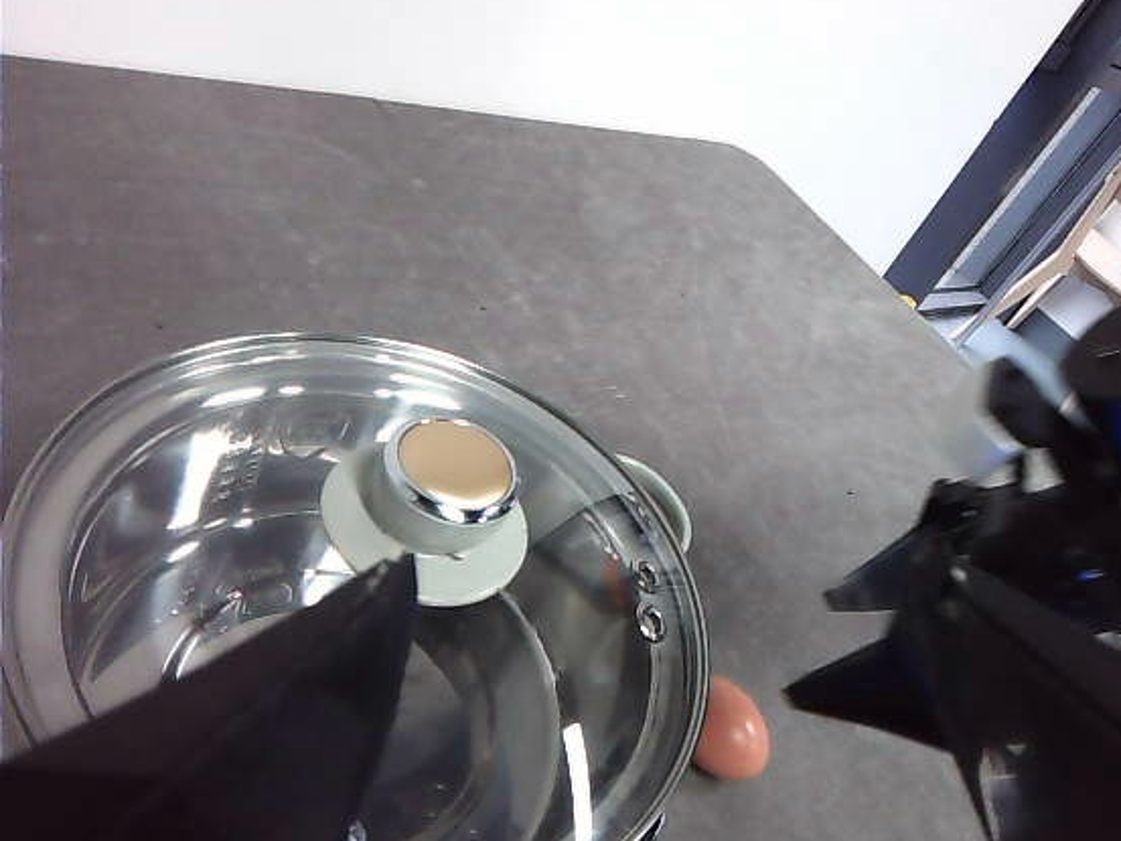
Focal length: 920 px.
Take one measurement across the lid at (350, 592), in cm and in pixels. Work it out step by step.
Physical span ≈ 23.6 cm
Endpoints: (36, 459), (693, 738)
Span in the image = √((693 - 36)² + (738 - 459)²) = 714 px
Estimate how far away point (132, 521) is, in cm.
33.4
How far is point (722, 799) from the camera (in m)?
0.48
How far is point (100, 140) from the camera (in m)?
0.63
